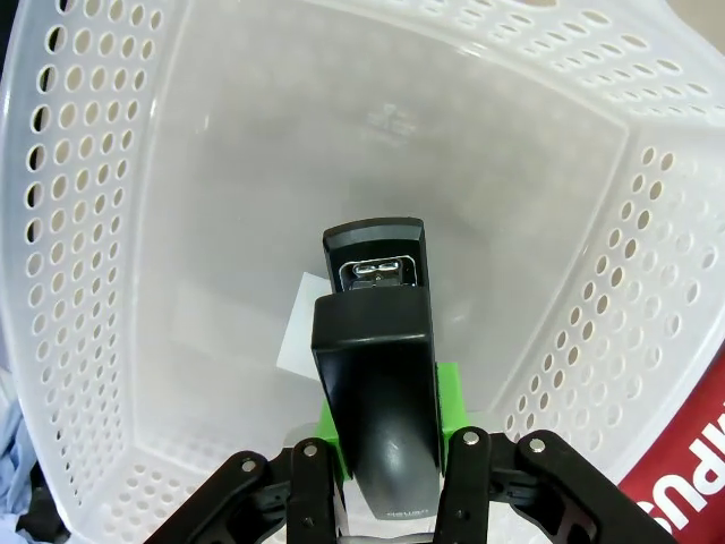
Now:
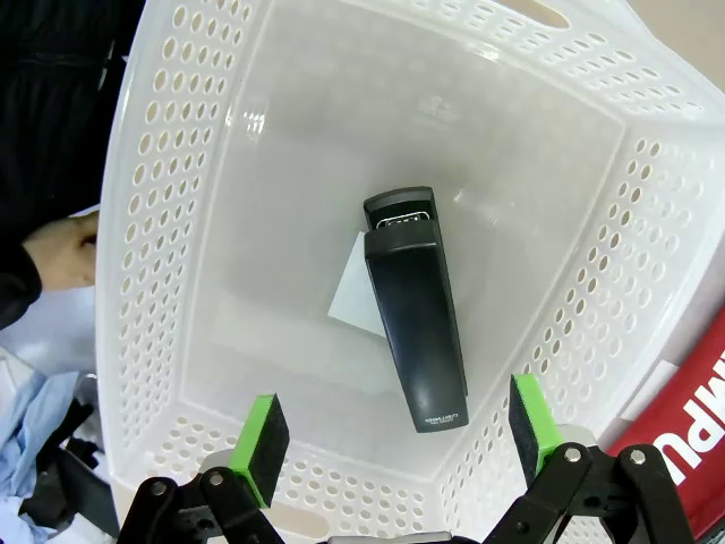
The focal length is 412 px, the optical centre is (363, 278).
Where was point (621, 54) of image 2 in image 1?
[630, 41]
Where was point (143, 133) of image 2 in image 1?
[27, 184]
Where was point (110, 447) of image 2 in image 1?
[61, 507]
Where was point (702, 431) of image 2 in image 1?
[709, 472]
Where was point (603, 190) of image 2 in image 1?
[601, 211]
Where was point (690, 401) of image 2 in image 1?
[697, 440]
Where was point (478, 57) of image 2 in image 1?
[441, 51]
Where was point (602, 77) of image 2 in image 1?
[601, 71]
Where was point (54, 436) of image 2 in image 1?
hidden
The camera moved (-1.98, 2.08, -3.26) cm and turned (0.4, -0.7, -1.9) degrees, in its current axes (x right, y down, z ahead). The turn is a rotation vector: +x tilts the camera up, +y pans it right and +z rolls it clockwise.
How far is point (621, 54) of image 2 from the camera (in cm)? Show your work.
Match in image 1: (630, 41)
Lens distortion: too large to triangulate
Depth ~ 10.7 cm
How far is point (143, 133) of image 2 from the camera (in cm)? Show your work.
Match in image 1: (27, 184)
Lens distortion: too large to triangulate
Depth ~ 12.4 cm
